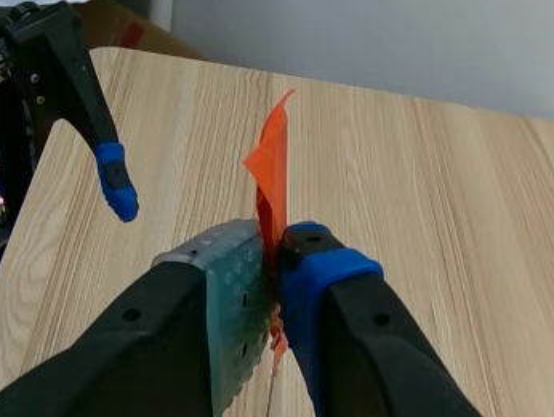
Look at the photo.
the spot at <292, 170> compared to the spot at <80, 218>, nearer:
The spot at <80, 218>.
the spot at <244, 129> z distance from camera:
642 mm.
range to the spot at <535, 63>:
743 mm.
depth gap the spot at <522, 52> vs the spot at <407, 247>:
182 mm.
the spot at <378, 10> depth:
835 mm.
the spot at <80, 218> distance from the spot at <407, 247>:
282 mm.
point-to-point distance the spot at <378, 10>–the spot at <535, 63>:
219 mm.
